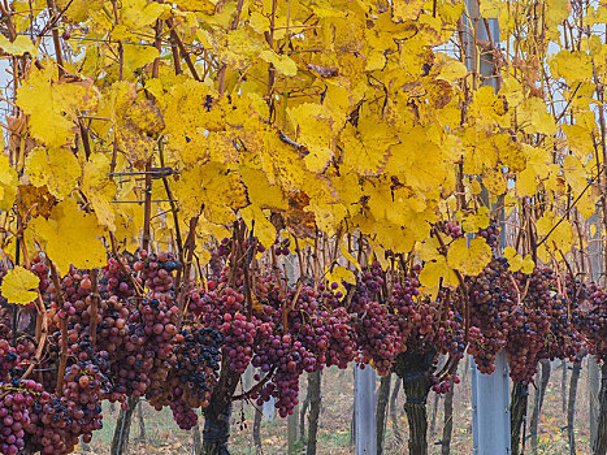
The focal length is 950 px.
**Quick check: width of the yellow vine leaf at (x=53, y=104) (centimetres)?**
11.5 centimetres

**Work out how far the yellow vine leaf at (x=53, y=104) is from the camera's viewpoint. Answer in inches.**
50.6 inches

